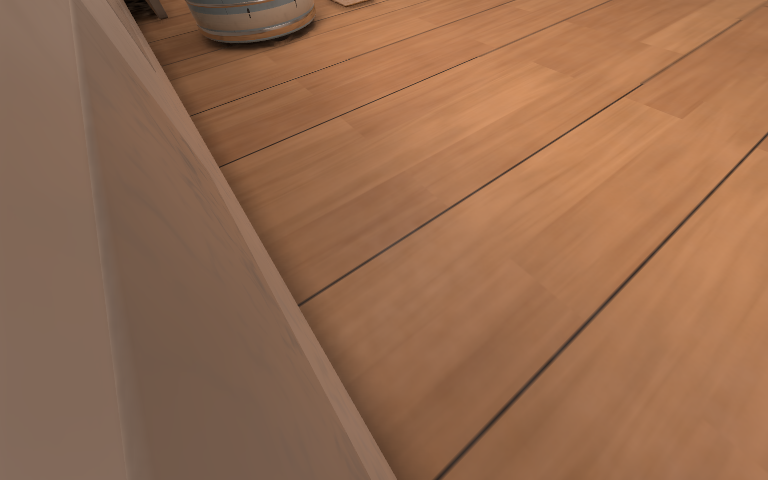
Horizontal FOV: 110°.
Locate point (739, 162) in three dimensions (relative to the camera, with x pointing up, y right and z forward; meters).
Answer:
(0.160, 0.734, 0.557)

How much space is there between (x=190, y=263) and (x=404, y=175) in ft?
1.714

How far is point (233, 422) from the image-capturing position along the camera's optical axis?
0.199 ft

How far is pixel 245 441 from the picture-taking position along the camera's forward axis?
6.1 centimetres

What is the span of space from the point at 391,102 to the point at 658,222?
647mm

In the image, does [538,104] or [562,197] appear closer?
[562,197]

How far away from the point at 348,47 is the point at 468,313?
3.374 feet

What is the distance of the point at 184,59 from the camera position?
38.96 inches

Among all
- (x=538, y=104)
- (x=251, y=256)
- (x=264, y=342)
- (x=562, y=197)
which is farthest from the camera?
(x=538, y=104)

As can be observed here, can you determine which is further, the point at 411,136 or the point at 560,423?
the point at 411,136

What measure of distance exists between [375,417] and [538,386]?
21.1 centimetres

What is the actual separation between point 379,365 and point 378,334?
42mm

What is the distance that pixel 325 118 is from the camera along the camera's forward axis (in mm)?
723

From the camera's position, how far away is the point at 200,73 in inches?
36.08

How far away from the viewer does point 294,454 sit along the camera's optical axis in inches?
3.18

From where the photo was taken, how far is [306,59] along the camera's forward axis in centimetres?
94.1

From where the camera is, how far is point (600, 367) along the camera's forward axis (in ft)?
1.165

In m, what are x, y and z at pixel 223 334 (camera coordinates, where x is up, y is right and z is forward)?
(-0.029, -0.050, 0.084)

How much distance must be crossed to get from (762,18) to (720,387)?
1478mm

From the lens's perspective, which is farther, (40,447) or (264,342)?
(264,342)

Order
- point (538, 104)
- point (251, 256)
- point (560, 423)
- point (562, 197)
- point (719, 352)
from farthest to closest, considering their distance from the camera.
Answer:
point (538, 104) → point (562, 197) → point (719, 352) → point (560, 423) → point (251, 256)

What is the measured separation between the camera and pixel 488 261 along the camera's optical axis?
45.3 cm

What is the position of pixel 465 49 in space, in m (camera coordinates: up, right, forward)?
(0.654, 0.280, 0.927)
